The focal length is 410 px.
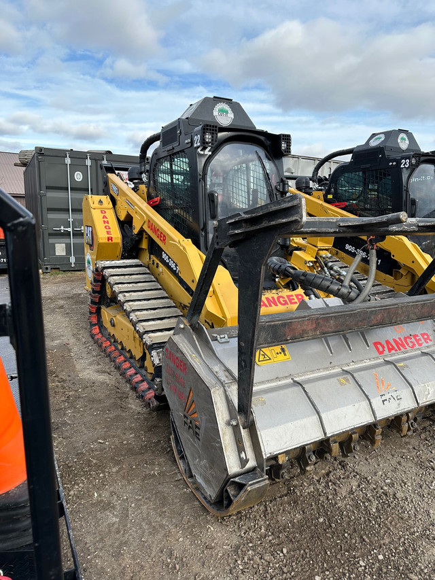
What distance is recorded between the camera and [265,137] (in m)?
4.06

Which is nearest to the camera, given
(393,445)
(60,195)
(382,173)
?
(393,445)

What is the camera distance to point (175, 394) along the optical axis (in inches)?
103

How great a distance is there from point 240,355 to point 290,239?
2.81m

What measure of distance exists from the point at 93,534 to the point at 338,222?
6.97 feet

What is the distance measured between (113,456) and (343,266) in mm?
4280

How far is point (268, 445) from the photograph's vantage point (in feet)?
6.95

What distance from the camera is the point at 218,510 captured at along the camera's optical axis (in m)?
2.24

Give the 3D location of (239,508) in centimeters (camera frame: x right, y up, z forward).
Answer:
(11, -112, 212)

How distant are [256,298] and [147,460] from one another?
1644 mm

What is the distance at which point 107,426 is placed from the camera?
3.35 meters

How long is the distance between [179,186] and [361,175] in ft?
12.8

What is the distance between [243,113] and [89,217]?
2.37m

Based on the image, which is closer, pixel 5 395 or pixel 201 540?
pixel 5 395

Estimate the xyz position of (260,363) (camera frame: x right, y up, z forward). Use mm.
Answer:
(261, -443, 2496)

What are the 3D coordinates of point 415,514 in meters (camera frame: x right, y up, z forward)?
(1.16, -1.31, 2.42)

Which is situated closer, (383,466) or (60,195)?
(383,466)

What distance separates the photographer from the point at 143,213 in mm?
4387

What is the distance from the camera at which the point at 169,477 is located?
2.73 meters

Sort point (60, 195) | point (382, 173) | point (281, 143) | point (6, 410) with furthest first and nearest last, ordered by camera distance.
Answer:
point (60, 195)
point (382, 173)
point (281, 143)
point (6, 410)

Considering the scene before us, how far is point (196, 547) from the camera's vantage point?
2.18m

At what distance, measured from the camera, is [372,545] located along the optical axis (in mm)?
2188
